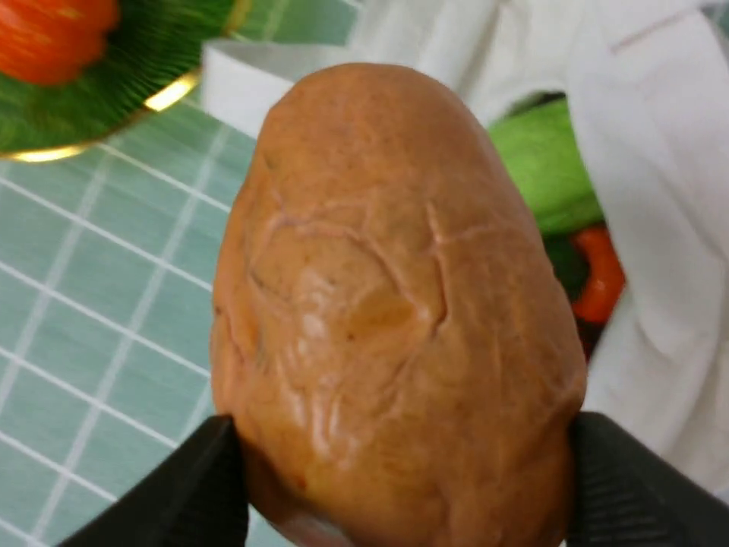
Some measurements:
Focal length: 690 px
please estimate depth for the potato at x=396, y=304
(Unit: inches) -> 4 inches.
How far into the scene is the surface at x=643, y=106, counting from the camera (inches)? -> 8 inches.
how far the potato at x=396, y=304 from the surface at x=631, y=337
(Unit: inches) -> 5 inches.
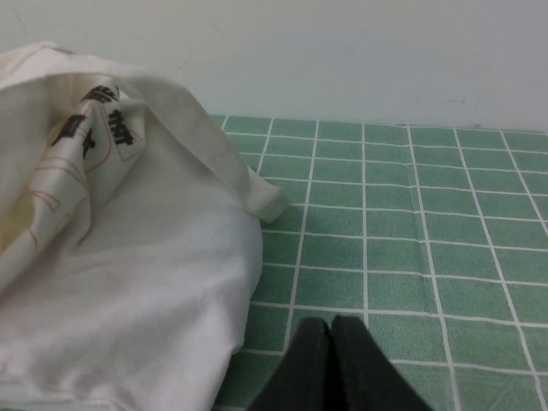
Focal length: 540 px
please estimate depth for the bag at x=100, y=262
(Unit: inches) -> 11 inches.
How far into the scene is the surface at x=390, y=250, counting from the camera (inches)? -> 15 inches.
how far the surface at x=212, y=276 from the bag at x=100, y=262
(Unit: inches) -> 2 inches.
